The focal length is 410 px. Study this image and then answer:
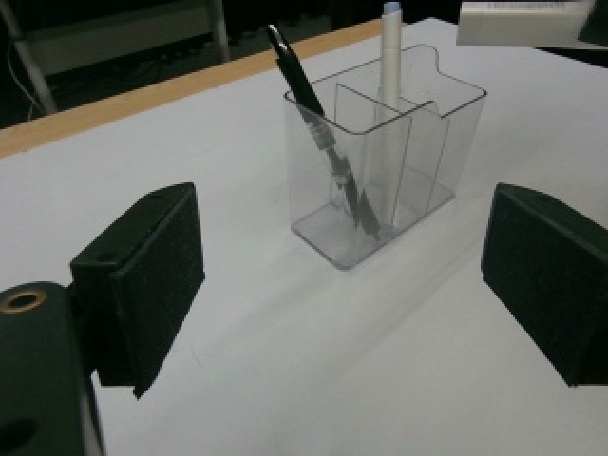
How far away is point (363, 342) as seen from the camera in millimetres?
230

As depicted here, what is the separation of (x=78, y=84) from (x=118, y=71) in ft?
0.636

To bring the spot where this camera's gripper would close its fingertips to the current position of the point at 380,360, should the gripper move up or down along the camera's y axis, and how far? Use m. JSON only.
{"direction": "down", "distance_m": 0.065}

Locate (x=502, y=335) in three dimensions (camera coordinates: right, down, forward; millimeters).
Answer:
(114, 61, 232)

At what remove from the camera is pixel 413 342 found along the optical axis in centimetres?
23.0

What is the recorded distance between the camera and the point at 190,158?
36.7cm

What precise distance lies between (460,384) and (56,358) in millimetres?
202

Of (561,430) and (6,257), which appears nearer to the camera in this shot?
(561,430)

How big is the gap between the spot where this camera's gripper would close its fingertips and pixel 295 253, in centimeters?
17.1

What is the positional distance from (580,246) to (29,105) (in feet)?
6.295

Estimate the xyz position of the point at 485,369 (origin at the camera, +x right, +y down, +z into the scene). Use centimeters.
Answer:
(9.7, 7.6, 21.7)

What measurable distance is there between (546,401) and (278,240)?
18.3 centimetres

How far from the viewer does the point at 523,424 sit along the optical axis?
0.640ft

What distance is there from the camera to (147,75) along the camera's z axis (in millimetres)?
2041

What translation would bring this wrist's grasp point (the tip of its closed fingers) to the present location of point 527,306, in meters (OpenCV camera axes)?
(0.039, 0.012, -0.017)

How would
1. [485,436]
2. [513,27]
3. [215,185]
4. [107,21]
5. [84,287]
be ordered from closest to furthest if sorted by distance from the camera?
1. [84,287]
2. [485,436]
3. [513,27]
4. [215,185]
5. [107,21]

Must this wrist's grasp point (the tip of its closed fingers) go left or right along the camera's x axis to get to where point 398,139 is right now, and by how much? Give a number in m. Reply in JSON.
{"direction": "right", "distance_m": 0.038}

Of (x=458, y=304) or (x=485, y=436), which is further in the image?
(x=458, y=304)

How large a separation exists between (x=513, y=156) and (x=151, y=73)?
81.06 inches

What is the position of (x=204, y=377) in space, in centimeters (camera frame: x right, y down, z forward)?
(-5.2, 7.8, 21.7)

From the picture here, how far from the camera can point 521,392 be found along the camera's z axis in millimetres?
207

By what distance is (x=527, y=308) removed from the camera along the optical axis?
0.095m

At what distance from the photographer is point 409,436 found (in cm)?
19.3

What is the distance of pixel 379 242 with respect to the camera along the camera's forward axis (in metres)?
0.276

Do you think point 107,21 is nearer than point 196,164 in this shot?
No

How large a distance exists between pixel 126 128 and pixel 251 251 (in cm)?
21.5

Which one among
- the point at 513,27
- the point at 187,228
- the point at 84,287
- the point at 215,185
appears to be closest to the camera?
the point at 84,287
